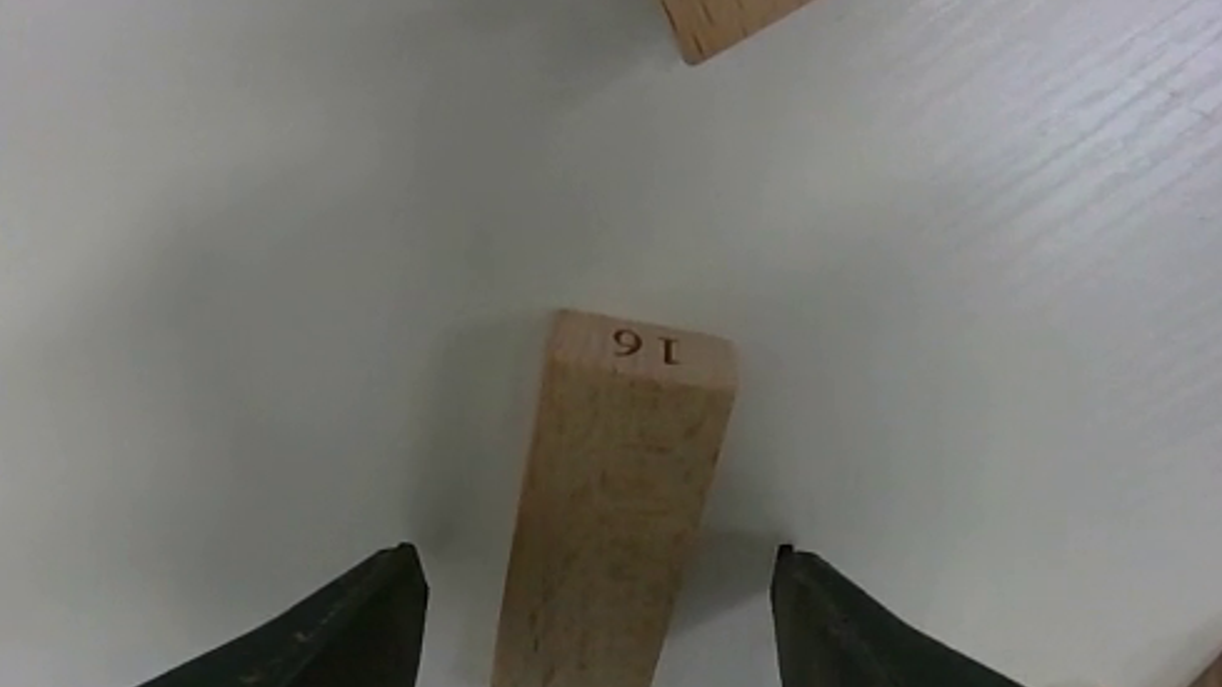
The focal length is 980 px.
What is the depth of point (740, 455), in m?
0.142
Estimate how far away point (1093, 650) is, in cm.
15.9
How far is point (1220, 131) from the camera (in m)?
0.115
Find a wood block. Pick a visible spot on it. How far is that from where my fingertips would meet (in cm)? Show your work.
Where the fingertips would meet: pixel (592, 573), depth ≈ 14.9 cm
Wood block: pixel (635, 398), depth ≈ 12.3 cm
Ahead = object depth - fingertip depth = 12.3 - 14.9 = -2.6 cm
Right of the fingertips ≈ 0.7 cm
Down from the fingertips ≈ -2.5 cm
Distance = sqrt(ahead^2 + right^2 + down^2) = sqrt((-2.6)^2 + 0.7^2 + (-2.5)^2) = 3.7 cm
